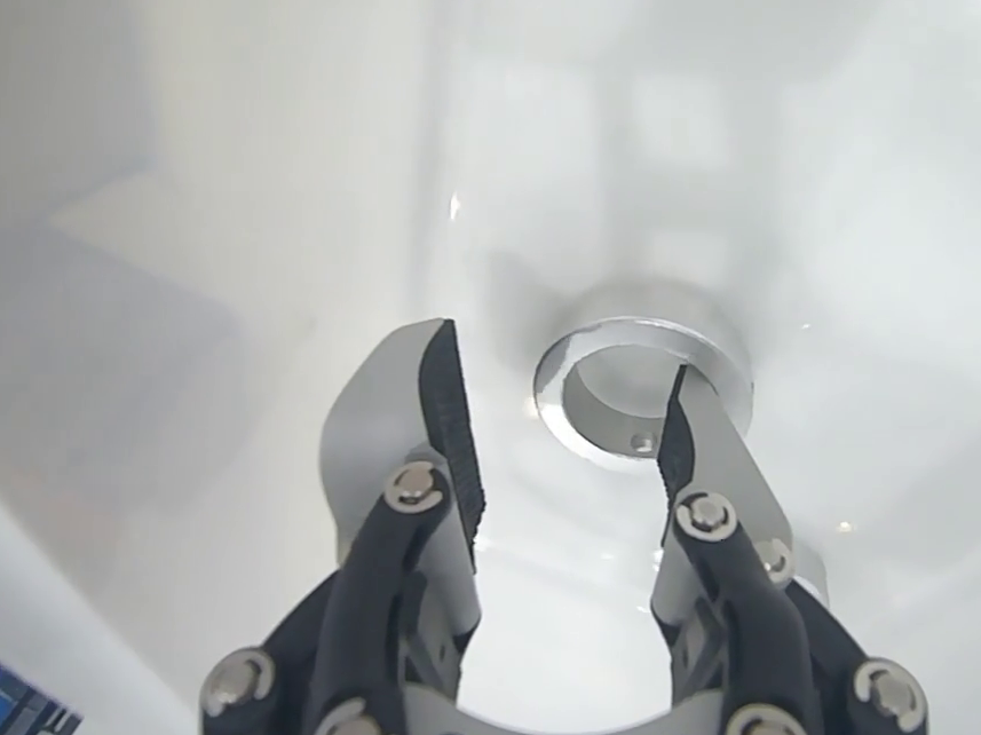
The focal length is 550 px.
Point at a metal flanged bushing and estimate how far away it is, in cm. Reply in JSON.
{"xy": [663, 325], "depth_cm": 12.1}
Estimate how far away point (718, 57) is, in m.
0.092
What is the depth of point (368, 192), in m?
0.125
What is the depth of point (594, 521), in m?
0.185
